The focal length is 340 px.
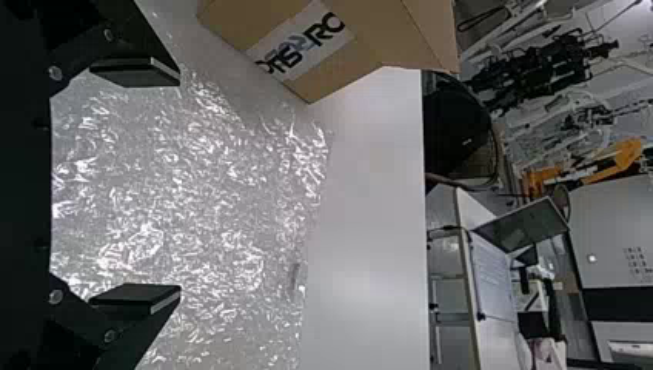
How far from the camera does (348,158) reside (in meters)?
0.427

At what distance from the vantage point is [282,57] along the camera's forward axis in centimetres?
32.3

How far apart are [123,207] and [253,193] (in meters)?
0.105

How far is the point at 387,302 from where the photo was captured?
16.28 inches

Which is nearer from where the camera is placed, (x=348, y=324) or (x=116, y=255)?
(x=116, y=255)

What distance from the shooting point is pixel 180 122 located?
253 millimetres

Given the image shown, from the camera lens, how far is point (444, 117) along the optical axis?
4.419ft

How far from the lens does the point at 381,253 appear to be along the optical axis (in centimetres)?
43.1

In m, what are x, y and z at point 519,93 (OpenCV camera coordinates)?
(1.648, -0.791, 2.913)

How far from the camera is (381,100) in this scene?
53.7 centimetres

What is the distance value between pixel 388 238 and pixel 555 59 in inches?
111.84

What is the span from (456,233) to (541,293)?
0.435 metres

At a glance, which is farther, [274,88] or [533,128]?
[533,128]

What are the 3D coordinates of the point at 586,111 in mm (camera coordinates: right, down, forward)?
(2610, -737, 3403)

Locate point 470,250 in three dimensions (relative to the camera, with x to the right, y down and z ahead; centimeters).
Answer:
(41.3, 20.0, 99.3)

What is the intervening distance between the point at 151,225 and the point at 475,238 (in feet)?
3.258

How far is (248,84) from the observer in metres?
0.320

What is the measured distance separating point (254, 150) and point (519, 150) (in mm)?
5470

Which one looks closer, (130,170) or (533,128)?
(130,170)

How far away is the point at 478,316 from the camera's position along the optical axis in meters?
0.915

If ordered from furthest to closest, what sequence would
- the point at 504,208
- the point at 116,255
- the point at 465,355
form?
the point at 504,208
the point at 465,355
the point at 116,255

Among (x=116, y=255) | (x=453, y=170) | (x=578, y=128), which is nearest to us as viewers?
(x=116, y=255)

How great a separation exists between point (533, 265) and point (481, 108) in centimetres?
62.4
